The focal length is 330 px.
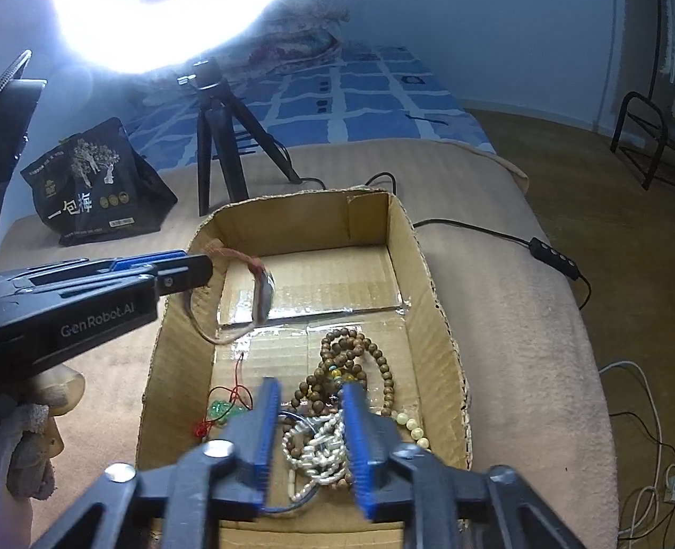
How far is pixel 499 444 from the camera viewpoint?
184 millimetres

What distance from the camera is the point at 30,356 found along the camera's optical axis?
61 millimetres

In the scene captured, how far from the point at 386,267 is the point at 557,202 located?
0.960 meters

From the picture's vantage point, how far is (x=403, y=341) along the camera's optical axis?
0.241 meters

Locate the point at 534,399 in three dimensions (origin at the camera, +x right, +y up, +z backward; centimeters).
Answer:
(15.2, -9.0, -20.2)

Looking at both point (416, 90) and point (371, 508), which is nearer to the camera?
point (371, 508)

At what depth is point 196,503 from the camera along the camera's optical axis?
0.051 meters

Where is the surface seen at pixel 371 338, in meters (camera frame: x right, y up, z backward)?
(0.026, -0.048, -0.245)

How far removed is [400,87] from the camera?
0.706 metres

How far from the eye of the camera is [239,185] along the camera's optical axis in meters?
0.303

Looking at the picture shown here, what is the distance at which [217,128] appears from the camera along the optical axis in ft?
0.895

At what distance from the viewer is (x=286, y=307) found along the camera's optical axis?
26.8cm

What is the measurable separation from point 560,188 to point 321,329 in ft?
3.723

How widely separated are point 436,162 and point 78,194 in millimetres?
508

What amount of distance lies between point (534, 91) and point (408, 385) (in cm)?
177.4

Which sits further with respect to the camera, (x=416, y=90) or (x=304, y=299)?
(x=416, y=90)

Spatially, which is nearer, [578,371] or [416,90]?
[578,371]
